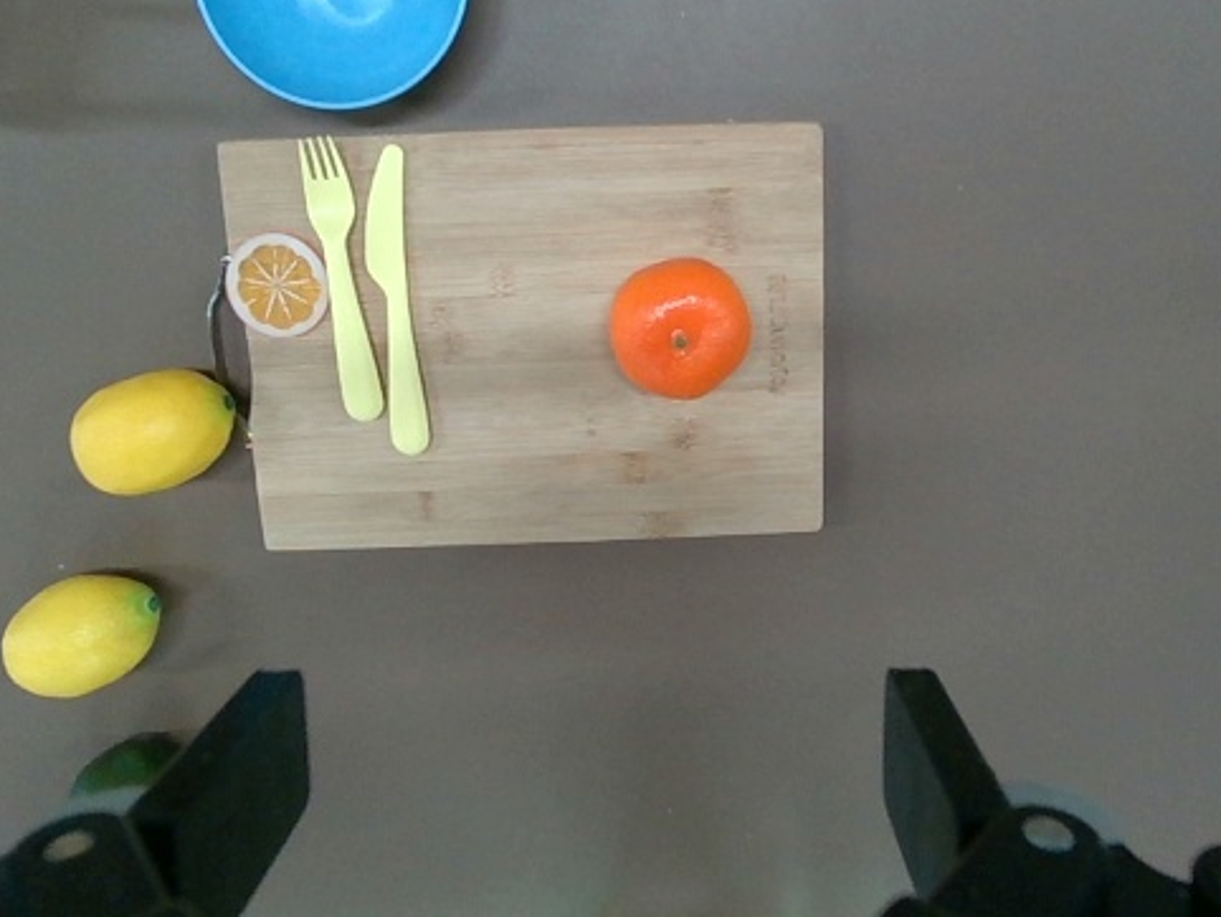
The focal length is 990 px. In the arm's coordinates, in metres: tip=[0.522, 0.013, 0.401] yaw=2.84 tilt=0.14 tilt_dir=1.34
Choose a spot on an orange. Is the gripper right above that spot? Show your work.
Orange: at (682, 320)
Going straight down, the gripper lands at: (632, 284)
Offset right in the picture ≈ 0.025 m
Offset up in the picture ≈ -0.014 m
Picture right, in the arm's axes = (cos(yaw), sin(yaw)) = (cos(2.84), sin(2.84)) = (-0.955, 0.297)
Picture up, in the arm's axes = (-sin(yaw), cos(yaw)) = (-0.297, -0.955)
Move = offset right × picture right + offset up × picture up = 0.025 × (-0.955, 0.297) + (-0.014) × (-0.297, -0.955) = (-0.020, 0.021) m
Target = tip + move = (0.522, 0.013) + (-0.020, 0.021) = (0.502, 0.034) m
Length of the move = √((-0.020)² + 0.021²) = 0.029 m
Lined up (within 0.02 m)? 0.029 ≥ 0.02, so no
